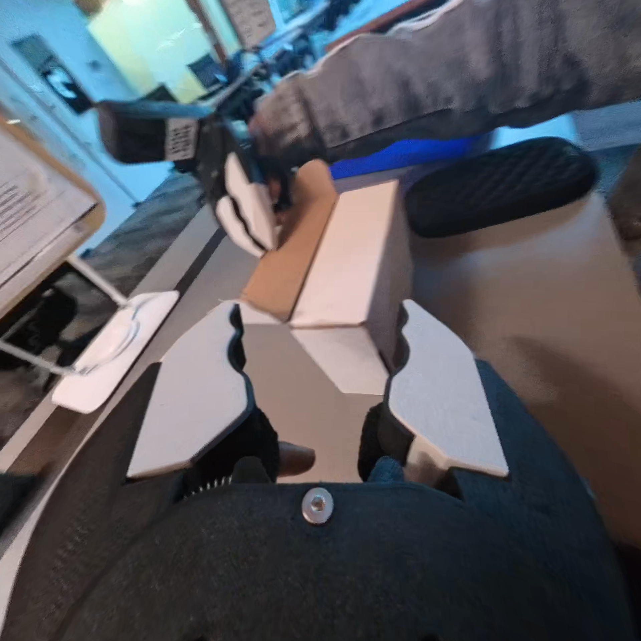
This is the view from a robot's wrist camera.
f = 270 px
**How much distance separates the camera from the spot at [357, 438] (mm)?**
about 221 mm

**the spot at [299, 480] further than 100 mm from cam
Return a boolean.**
true

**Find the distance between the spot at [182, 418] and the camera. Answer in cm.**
about 7.0 cm

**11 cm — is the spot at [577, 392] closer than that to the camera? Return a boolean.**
false

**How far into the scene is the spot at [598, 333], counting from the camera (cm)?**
about 19.7 cm

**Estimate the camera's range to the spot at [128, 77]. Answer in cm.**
about 420.0 cm

